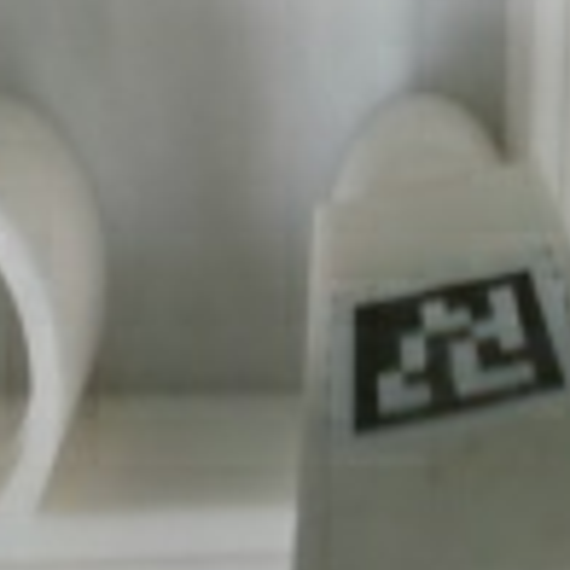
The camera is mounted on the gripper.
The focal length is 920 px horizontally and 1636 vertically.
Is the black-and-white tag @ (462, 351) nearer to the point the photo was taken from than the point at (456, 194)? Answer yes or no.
Yes.
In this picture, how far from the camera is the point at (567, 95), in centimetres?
Approx. 11.9 centimetres.
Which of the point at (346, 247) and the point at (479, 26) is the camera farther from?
The point at (479, 26).
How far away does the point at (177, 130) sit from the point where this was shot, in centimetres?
Approx. 15.1 centimetres.
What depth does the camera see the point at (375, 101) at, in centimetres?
Approx. 14.8 centimetres.
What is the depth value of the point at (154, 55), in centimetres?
Approx. 14.9 centimetres.
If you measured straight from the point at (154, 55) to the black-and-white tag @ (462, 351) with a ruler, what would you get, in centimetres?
Approx. 7.2 centimetres.
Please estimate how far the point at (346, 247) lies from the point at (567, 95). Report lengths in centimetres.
Approx. 3.2 centimetres.
